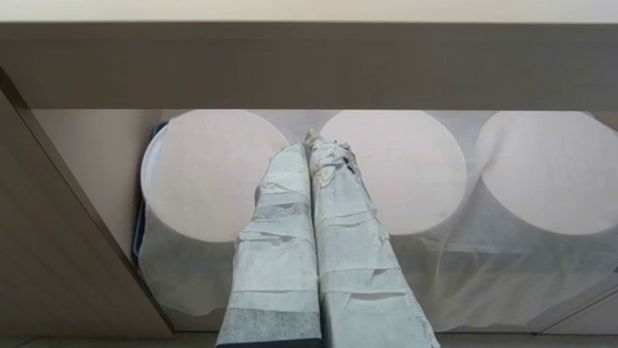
Q: Compute the depth of the point at (x=581, y=241) in camera coordinates. [millimeters]
A: 724 millimeters.
Q: Estimate the distance from the camera to the point at (x=171, y=335). [millimeters]
A: Roughly 986 millimeters from the viewpoint.
Q: Find the depth of the point at (x=444, y=217). [millimeters]
A: 706 millimeters from the camera.
Q: How far off is the point at (x=477, y=131) from whoever took this picture? [millimeters]
A: Its depth is about 798 millimeters.
